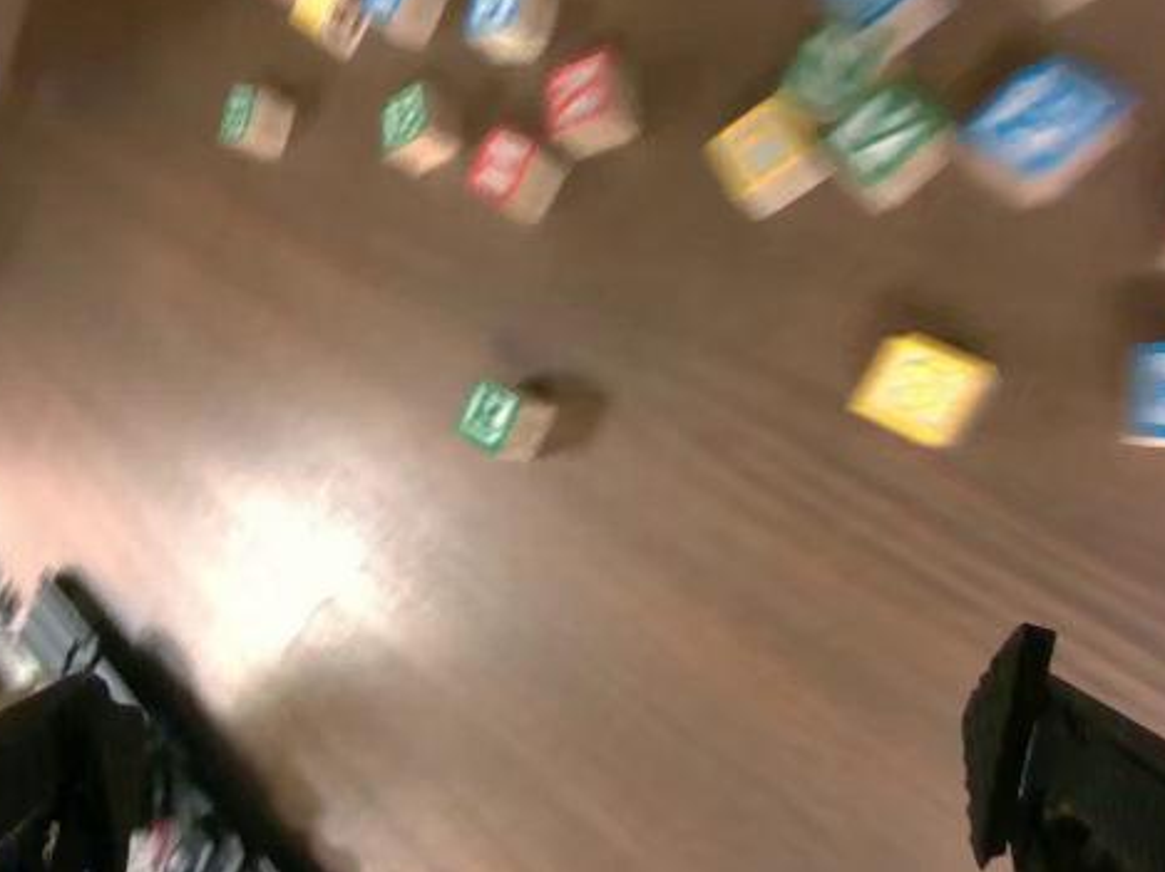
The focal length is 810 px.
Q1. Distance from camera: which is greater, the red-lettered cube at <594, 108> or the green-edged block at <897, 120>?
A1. The red-lettered cube.

